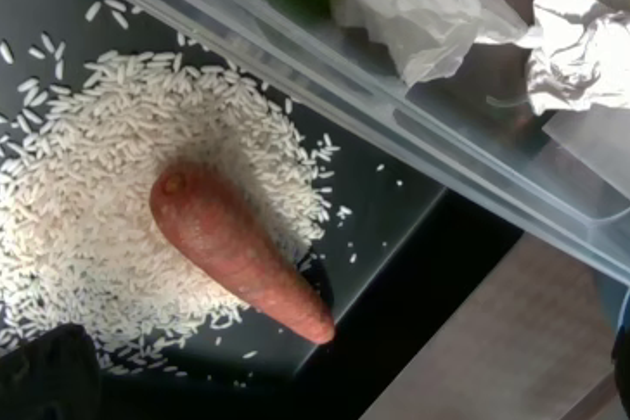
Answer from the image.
Sideways distance, fingertips to the carrot at x=206, y=223?
A. 46 millimeters to the left
B. 46 millimeters to the right
-> A
How far must the jaws travel forward to reach the level of the carrot at x=206, y=223?
A. 82 millimeters
B. 177 millimeters
-> A
